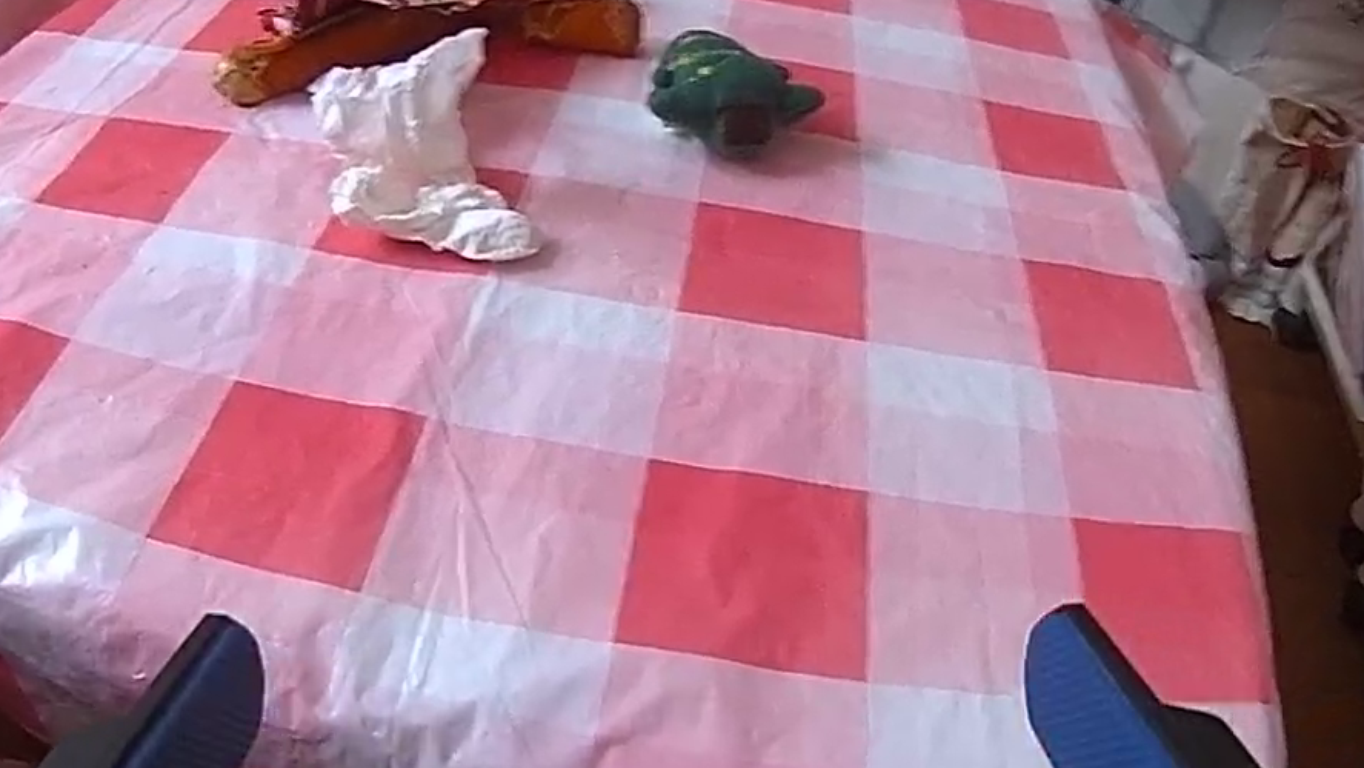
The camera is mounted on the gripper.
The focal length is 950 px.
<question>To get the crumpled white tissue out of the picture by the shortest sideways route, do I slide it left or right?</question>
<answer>Left.</answer>
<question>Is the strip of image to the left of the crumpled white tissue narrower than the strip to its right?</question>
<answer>Yes.</answer>
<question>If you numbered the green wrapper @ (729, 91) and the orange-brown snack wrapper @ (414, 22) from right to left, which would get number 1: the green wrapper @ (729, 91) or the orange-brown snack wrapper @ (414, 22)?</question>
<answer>The green wrapper.</answer>
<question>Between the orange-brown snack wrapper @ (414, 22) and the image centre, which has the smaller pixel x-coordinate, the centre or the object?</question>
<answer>The object.</answer>
